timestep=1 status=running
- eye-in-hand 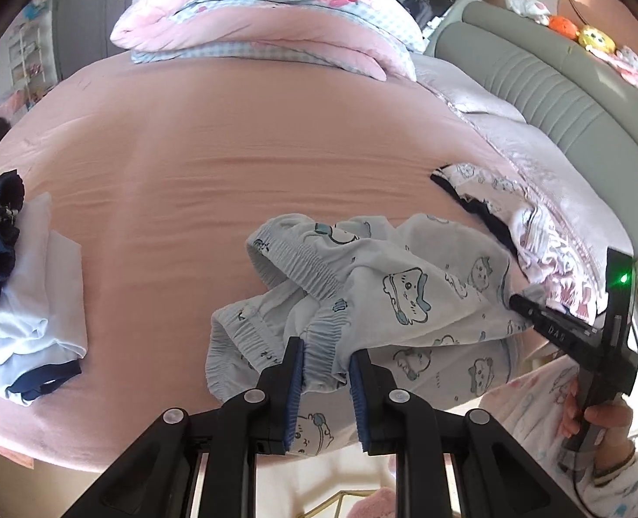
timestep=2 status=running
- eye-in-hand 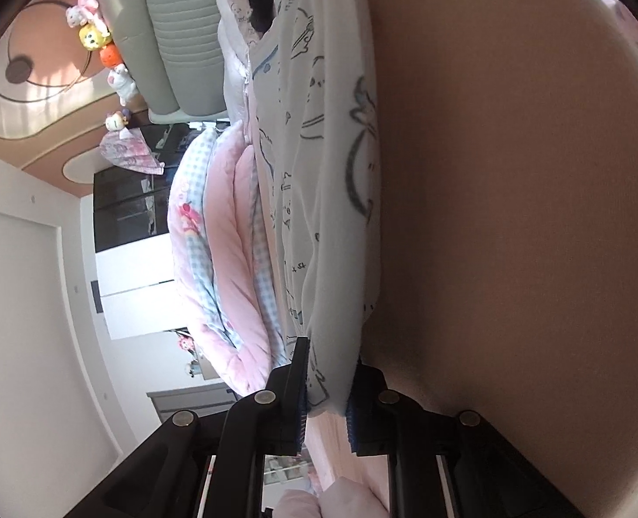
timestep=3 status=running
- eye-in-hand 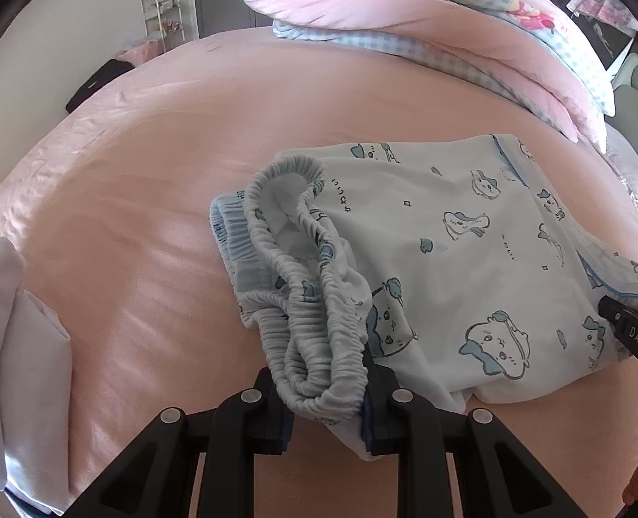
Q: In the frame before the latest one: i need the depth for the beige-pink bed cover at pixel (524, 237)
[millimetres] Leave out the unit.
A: 41
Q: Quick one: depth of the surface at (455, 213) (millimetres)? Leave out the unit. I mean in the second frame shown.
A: 60
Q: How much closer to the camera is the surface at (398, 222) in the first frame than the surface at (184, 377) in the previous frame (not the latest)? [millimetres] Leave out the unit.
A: 1938
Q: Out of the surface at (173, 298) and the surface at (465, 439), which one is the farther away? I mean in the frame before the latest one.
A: surface at (173, 298)
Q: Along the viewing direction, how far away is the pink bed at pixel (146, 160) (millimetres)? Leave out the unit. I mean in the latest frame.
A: 211
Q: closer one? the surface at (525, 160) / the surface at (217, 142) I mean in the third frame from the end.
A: surface at (217, 142)
